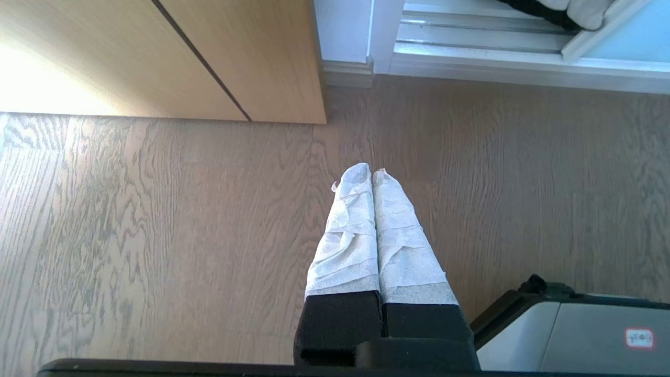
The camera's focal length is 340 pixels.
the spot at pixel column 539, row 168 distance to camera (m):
0.704
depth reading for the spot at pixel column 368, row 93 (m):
0.731
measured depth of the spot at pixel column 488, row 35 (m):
0.668
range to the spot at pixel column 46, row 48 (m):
0.458
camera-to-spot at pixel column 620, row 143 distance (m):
0.706
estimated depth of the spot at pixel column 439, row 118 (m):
0.722
